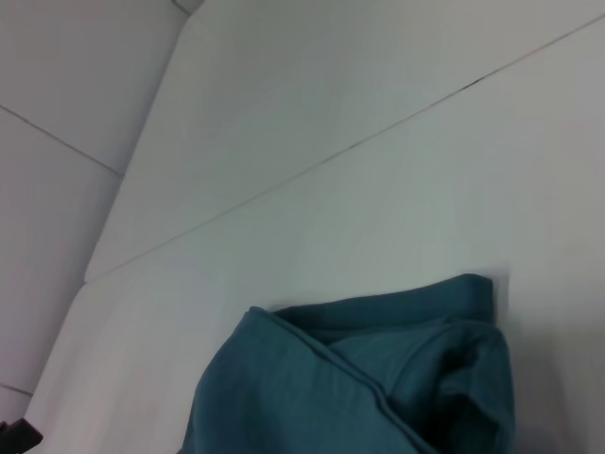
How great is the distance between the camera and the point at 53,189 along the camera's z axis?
0.951 m

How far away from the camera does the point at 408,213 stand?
37.9 centimetres

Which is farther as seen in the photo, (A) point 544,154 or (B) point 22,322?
(B) point 22,322

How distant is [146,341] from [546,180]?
0.447 m

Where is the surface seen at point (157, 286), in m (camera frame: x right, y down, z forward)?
(-0.172, 0.064, 0.656)

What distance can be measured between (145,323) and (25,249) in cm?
38.3

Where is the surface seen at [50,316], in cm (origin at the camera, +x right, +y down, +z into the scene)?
(-40.4, 13.6, 90.9)

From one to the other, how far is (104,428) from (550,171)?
495 mm

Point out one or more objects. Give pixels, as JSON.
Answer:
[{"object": "shirt", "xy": [359, 379]}]

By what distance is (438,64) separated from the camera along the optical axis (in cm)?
43.4

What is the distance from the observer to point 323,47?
60.8 centimetres

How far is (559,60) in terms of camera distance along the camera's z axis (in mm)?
341

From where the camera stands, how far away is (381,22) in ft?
1.754

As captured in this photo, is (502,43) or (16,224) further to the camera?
(16,224)

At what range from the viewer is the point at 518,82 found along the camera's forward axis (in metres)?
0.358

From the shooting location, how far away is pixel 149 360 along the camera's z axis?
1.894 ft

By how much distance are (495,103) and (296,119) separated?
253 millimetres
